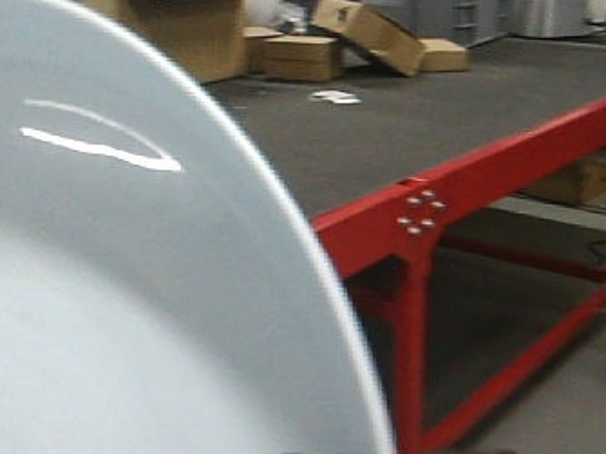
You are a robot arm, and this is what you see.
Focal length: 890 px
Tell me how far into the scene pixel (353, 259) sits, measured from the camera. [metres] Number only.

1.254

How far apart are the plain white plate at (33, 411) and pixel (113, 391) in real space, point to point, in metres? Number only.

0.017

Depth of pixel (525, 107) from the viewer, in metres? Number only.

1.951

